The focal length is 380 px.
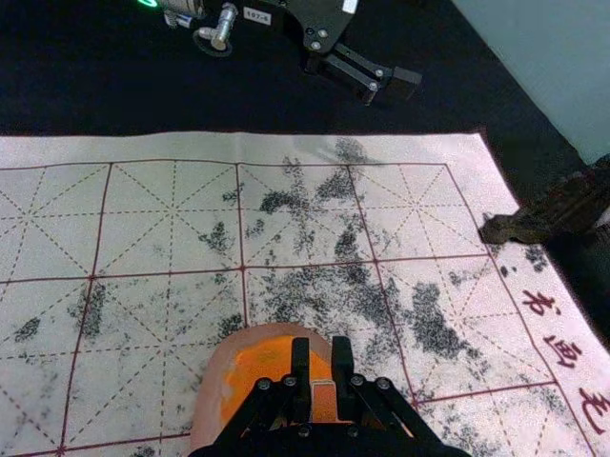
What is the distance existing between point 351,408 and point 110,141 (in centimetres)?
28.4

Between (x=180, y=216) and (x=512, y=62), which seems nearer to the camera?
(x=180, y=216)

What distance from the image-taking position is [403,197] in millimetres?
322

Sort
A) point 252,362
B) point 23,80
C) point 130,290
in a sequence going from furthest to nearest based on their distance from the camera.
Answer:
point 23,80 > point 130,290 > point 252,362

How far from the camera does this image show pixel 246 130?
0.341 m

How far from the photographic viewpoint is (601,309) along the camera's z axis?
28.0 cm

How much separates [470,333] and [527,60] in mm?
365

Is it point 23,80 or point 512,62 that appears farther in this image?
point 512,62

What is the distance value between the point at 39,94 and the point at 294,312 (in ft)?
0.988

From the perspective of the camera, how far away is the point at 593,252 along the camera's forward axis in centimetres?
31.0

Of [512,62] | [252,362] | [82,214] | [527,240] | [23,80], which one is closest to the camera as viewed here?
[252,362]

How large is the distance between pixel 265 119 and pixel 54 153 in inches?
7.00

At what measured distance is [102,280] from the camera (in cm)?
24.4

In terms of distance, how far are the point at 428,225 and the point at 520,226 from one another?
69 mm

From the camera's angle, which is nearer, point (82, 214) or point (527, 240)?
point (82, 214)

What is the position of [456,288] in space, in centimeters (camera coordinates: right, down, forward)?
(11.3, 4.5, 27.7)

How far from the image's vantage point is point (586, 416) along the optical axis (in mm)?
233

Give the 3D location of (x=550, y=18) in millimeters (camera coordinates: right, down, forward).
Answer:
(276, -234, 414)

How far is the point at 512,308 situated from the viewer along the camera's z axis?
0.272 meters

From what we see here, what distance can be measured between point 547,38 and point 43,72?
528 millimetres

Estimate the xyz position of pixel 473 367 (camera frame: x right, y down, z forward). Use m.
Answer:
(0.111, 0.090, 0.243)

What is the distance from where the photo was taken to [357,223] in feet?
0.980

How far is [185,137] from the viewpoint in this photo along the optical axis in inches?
12.79
